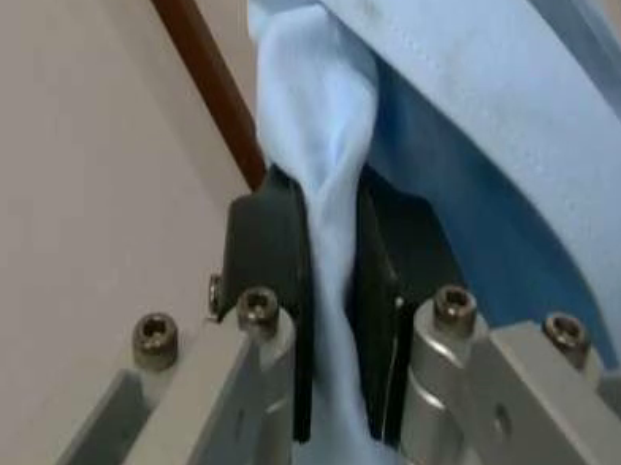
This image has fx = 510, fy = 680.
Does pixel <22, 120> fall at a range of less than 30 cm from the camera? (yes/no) No.
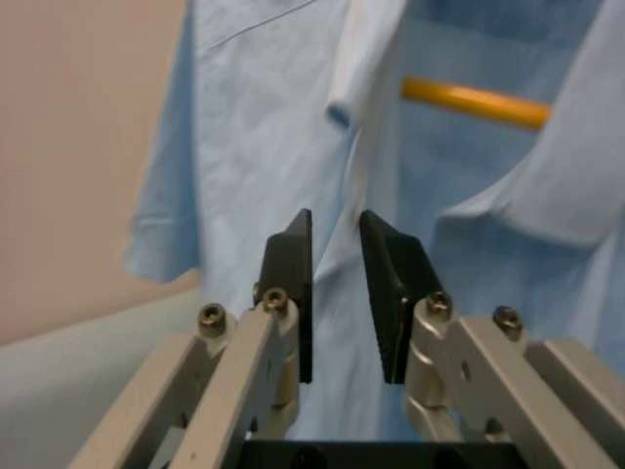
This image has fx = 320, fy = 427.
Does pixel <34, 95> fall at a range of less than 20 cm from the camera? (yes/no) No.
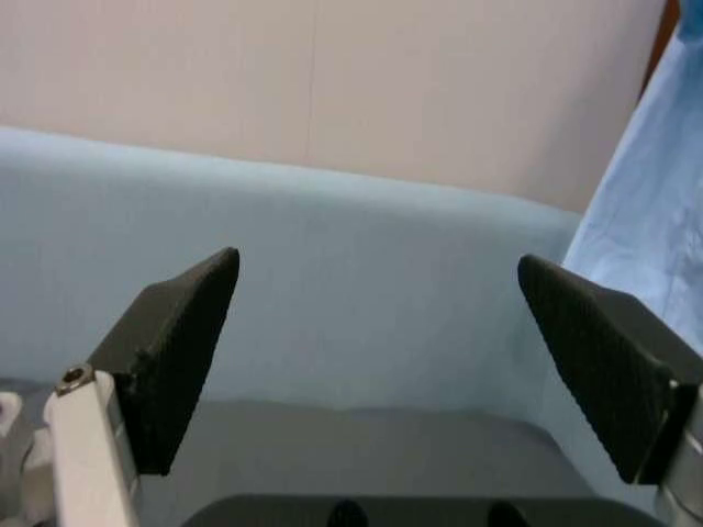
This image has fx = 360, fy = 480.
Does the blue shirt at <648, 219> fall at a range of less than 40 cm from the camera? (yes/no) No.
